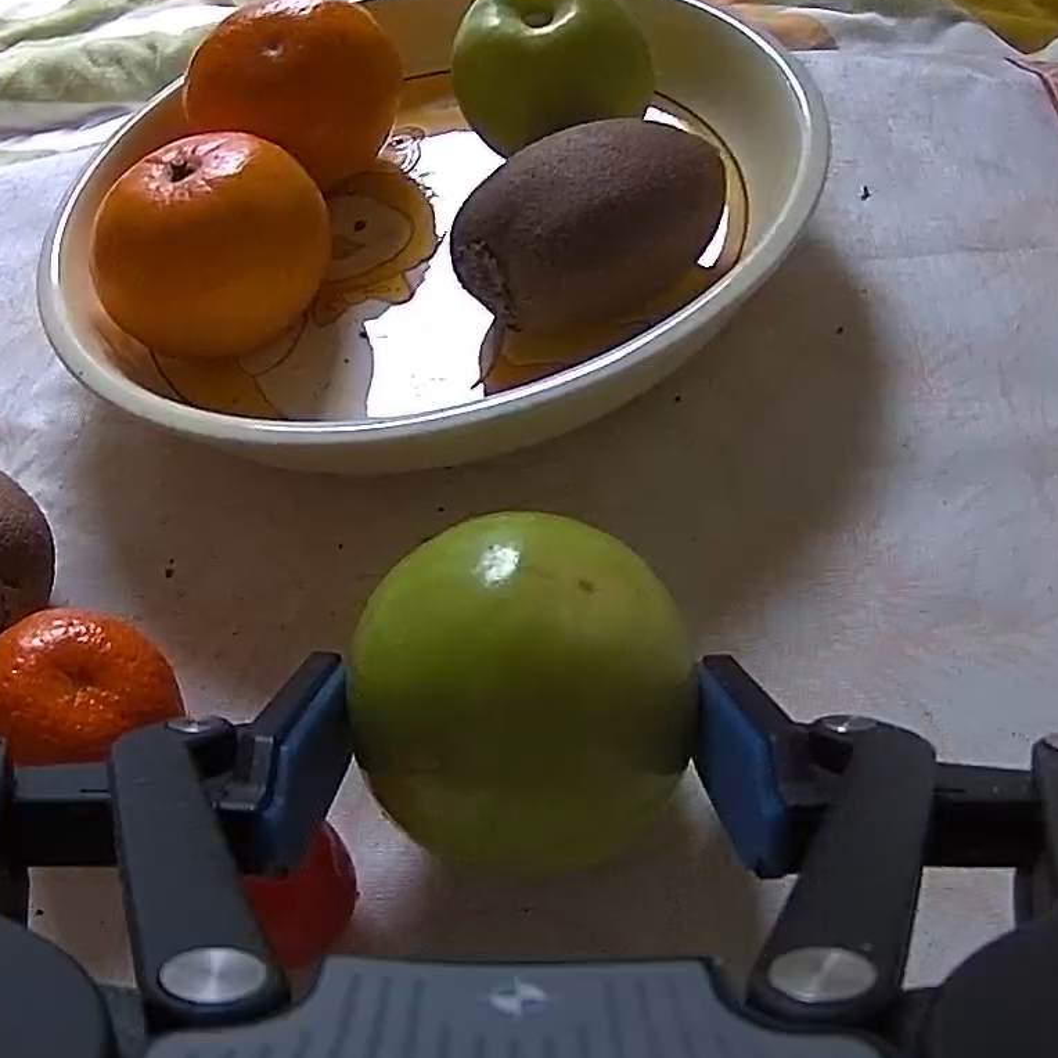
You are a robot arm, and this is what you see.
How far does the green apple at (x=517, y=670) sit from the brown kiwi at (x=586, y=220)?
A. 5.6 centimetres B. 11.6 centimetres
B. 11.6 centimetres
Determine the physical width of the green apple at (x=517, y=670).
A. 1.4 centimetres B. 3.0 centimetres C. 4.3 centimetres D. 2.0 centimetres
C. 4.3 centimetres
Could you check which is nearer to the camera, the brown kiwi at (x=586, y=220) or the green apple at (x=517, y=670)?
A. the brown kiwi B. the green apple
B. the green apple
